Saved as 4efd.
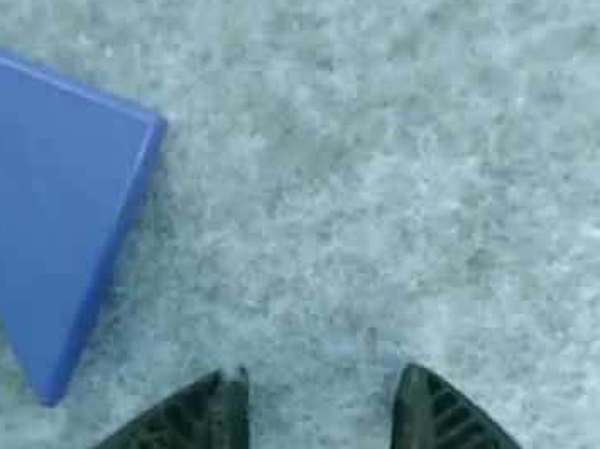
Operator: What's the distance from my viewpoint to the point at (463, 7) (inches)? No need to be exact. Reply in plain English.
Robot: The depth of the point at (463, 7) is 5 inches.
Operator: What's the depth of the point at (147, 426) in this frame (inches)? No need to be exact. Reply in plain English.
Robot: The estimated depth of the point at (147, 426) from the camera is 4 inches.
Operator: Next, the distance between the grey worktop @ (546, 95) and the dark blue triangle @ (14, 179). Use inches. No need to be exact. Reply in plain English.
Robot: The distance of the grey worktop @ (546, 95) from the dark blue triangle @ (14, 179) is about 3 inches.
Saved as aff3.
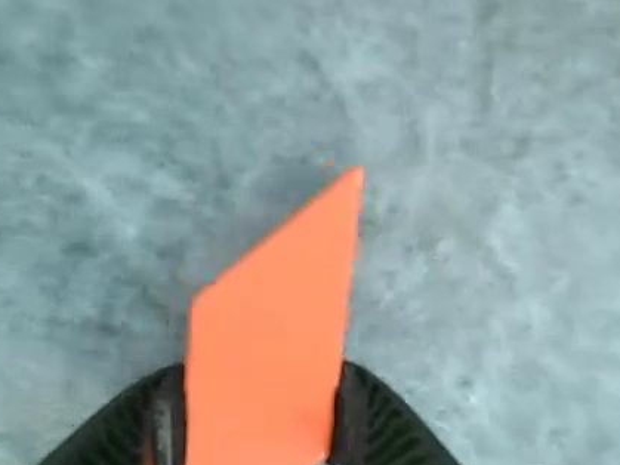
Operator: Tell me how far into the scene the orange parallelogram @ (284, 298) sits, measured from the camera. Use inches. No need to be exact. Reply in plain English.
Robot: The camera is separated from the orange parallelogram @ (284, 298) by 4 inches.
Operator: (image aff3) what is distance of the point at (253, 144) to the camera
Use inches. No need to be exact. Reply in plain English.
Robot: In camera coordinates, the point at (253, 144) has a depth of 4 inches.
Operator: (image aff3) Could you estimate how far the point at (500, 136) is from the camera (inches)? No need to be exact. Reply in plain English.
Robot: From where the picture was taken, the point at (500, 136) is about 4 inches away.
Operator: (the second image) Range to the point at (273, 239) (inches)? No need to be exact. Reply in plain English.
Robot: The photo places the point at (273, 239) at a depth of 4 inches.
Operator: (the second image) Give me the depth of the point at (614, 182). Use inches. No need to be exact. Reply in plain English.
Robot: The point at (614, 182) lies at roughly 4 inches from the camera.
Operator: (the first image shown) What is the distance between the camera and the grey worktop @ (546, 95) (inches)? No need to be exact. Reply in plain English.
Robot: Measured from the camera, the grey worktop @ (546, 95) is 5 inches away.
